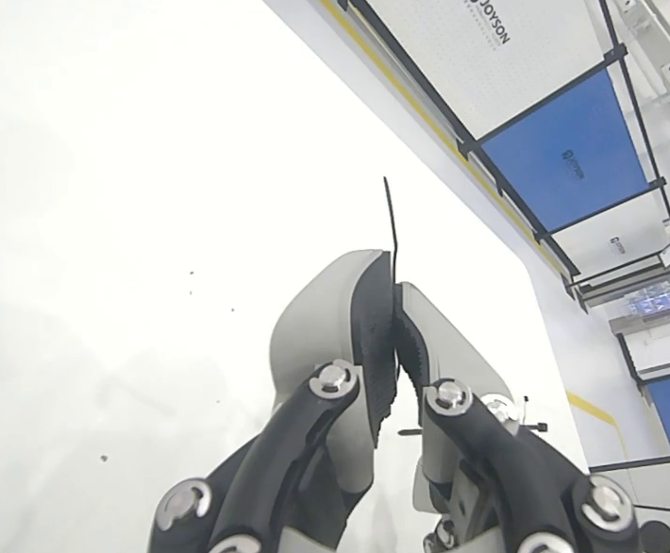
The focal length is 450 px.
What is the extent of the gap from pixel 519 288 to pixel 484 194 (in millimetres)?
2261

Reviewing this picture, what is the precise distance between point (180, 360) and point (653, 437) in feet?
14.655

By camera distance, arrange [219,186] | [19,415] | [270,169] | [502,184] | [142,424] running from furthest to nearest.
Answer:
[502,184] > [270,169] > [219,186] > [142,424] > [19,415]

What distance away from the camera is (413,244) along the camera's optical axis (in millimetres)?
439

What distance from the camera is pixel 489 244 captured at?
624mm

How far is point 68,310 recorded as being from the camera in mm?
185

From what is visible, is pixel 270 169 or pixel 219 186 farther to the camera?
pixel 270 169

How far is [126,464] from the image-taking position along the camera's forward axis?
178mm

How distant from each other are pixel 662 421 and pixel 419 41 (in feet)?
12.874

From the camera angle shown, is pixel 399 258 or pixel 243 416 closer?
pixel 243 416

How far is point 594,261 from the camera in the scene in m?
3.290

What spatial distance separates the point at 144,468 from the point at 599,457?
9.634ft

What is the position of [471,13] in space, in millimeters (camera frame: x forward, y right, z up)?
(2026, 681, 1301)

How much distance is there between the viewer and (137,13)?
10.90 inches

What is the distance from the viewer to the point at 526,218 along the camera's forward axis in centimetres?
311.7

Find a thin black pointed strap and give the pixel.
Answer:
[391, 219]

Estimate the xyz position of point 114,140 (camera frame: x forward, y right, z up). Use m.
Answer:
(0.231, -0.108, 0.068)

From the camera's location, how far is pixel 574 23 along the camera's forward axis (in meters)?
1.950
